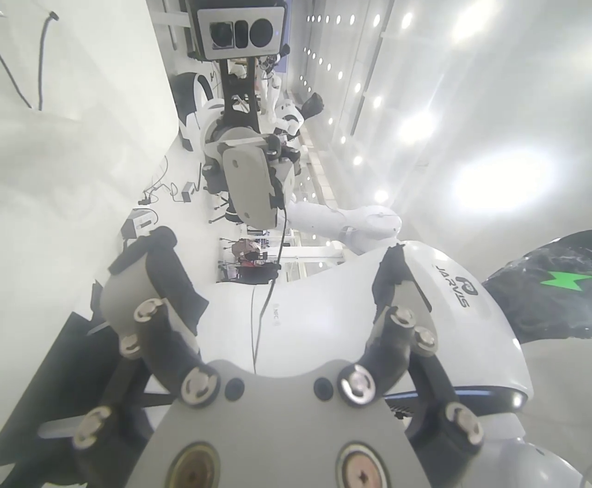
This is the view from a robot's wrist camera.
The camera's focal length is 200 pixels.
**Work out which of pixel [467, 57] and pixel [282, 307] is closer to the camera.**
Pixel [282, 307].

**How far into the scene is pixel [433, 401], counting from the camera (cm)? Round it. Spell it out.**
Six centimetres.

**Please tell me the depth of pixel [428, 279] as seen from the camera. [cm] Round it. Spell it out.**
Thirty-two centimetres.

**Checking: how far is pixel [166, 130] from pixel [428, 279] (cm)? Round it. Spell it out.**
Sixty-five centimetres.

